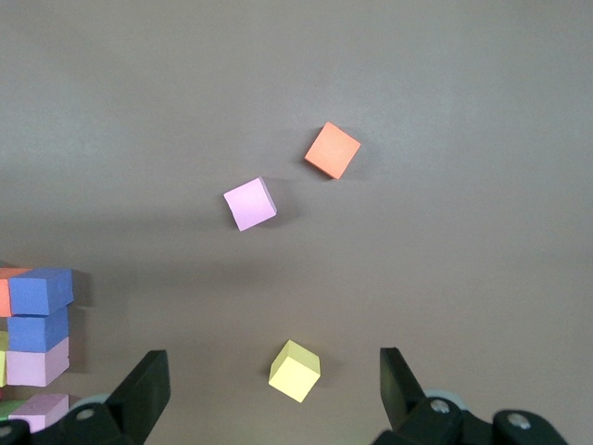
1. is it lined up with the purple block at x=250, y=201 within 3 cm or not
No.
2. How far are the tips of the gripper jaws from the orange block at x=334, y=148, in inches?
Looks like 15.7 in.
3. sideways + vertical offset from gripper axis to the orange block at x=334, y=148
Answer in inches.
It's 2.6 in right and 5.0 in up.
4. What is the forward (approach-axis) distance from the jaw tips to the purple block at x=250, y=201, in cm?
Around 37.4 cm to go.
